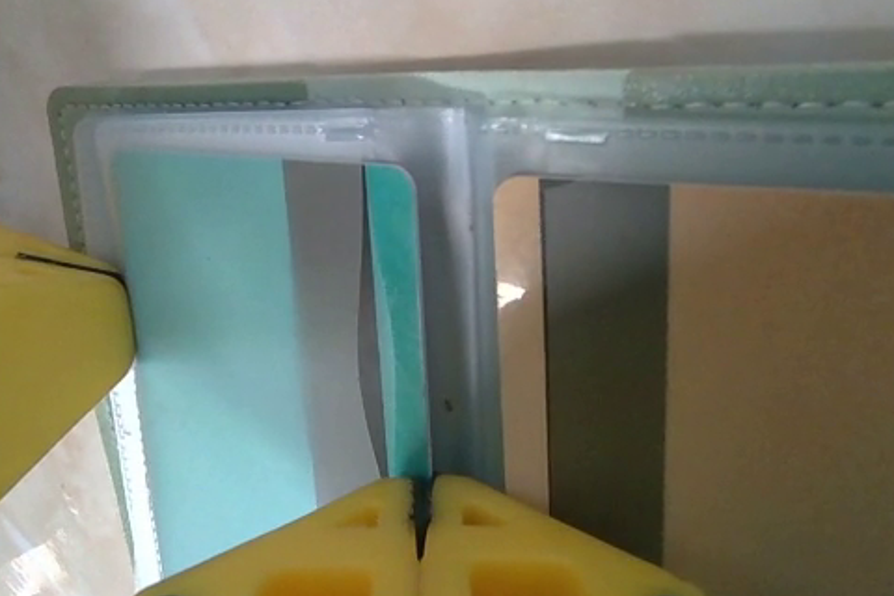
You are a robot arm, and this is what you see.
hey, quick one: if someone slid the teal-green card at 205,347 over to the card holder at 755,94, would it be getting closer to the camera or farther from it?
Closer
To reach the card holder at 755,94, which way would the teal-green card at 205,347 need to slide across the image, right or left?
Right
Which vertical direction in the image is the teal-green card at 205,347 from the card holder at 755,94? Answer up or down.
Down
